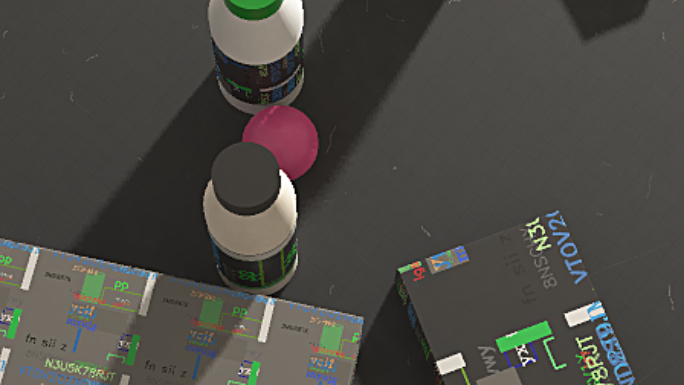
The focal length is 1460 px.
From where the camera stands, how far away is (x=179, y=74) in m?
0.790

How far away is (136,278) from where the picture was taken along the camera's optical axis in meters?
0.683

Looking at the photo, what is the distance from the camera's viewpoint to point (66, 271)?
684mm

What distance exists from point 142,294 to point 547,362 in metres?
0.201

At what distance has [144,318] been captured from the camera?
0.677m

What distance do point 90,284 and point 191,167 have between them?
11.4 cm

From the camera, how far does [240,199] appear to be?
2.059 feet

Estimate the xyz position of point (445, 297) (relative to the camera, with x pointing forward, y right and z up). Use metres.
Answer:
(0.729, 0.051, -0.052)

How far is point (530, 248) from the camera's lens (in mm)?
738

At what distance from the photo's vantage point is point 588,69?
0.795 metres

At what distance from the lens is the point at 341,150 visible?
778mm

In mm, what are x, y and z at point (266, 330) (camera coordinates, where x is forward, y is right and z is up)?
(677, -35, -64)
